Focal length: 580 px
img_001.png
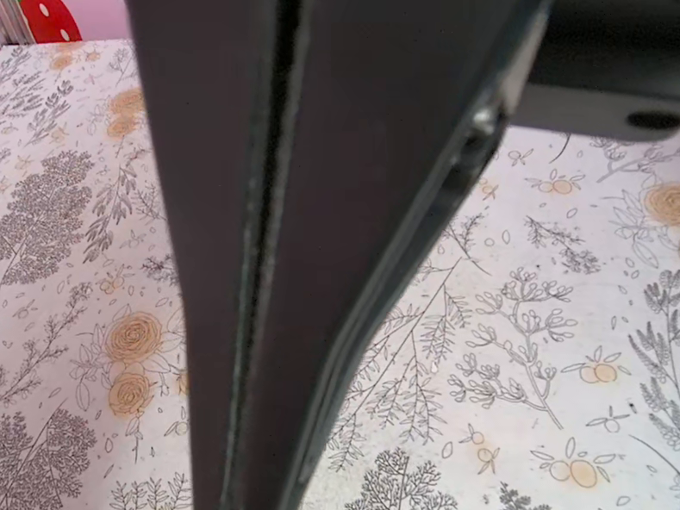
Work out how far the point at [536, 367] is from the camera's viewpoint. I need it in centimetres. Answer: 34.2cm
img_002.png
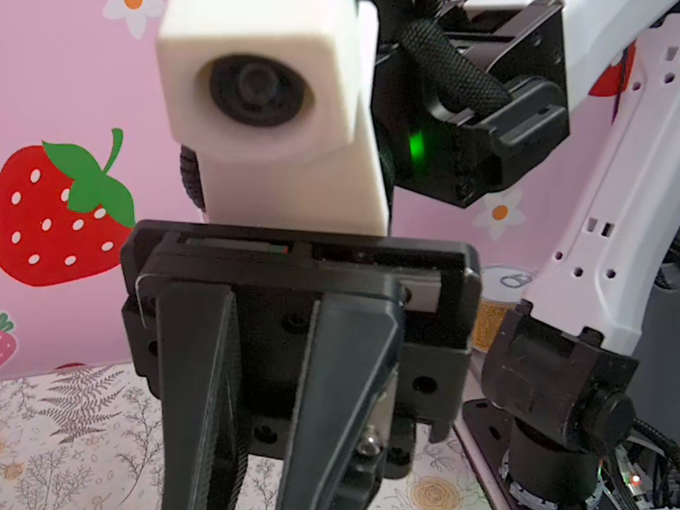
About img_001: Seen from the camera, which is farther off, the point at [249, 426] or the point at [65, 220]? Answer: The point at [65, 220]
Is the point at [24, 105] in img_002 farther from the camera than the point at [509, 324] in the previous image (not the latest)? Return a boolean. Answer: True
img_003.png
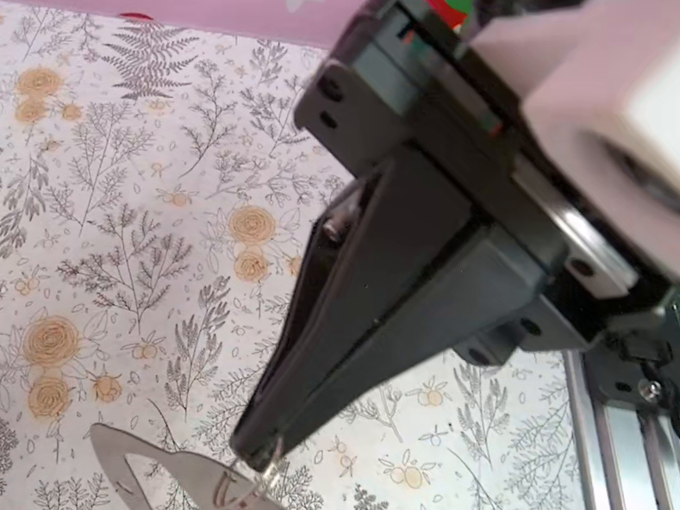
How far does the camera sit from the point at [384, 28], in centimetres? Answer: 14.3cm
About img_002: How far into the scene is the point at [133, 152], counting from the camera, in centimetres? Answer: 62.6cm
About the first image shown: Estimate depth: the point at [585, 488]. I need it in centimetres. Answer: 29.9cm
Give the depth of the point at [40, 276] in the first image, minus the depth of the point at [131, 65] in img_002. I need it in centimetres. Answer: -18.3cm
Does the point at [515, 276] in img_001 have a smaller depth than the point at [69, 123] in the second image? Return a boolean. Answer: True
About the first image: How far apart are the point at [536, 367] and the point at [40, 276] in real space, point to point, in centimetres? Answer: 34.0cm
